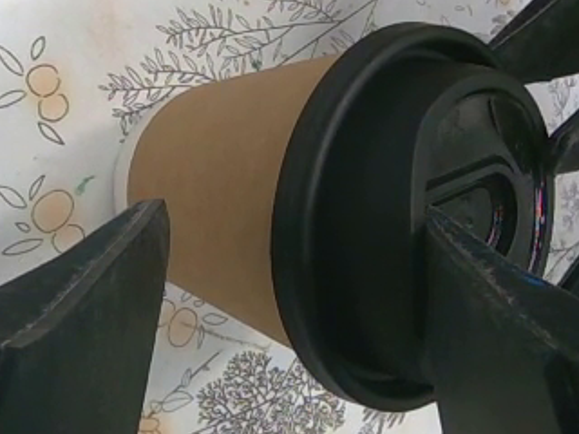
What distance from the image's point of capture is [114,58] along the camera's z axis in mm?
209

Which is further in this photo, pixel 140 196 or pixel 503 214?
pixel 140 196

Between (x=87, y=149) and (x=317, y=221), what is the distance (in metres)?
0.096

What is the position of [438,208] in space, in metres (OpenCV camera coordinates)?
(0.031, -0.002, 0.148)

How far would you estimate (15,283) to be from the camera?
0.100 meters

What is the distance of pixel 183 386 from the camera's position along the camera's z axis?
241 mm

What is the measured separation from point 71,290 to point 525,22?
13.7cm

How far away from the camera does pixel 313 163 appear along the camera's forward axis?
0.451ft

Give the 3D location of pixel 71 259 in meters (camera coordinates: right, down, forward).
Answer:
(-0.033, 0.006, 0.110)

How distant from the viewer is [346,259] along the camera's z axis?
139mm

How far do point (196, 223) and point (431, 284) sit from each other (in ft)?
0.222

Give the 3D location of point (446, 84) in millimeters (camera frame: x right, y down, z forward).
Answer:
(32, -27, 144)

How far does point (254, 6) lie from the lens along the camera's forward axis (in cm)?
24.3

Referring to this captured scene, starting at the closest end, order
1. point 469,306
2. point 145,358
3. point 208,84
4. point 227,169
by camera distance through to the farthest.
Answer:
point 469,306 → point 145,358 → point 227,169 → point 208,84

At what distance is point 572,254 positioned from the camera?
435 mm

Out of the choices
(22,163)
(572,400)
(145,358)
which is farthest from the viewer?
(22,163)

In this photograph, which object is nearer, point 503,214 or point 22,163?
point 503,214

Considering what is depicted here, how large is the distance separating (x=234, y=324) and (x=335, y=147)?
12.7 centimetres

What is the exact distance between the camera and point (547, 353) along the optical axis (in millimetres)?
75

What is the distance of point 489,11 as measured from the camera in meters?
0.347

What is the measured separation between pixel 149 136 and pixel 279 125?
0.234 ft

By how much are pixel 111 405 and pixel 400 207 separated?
0.061 m
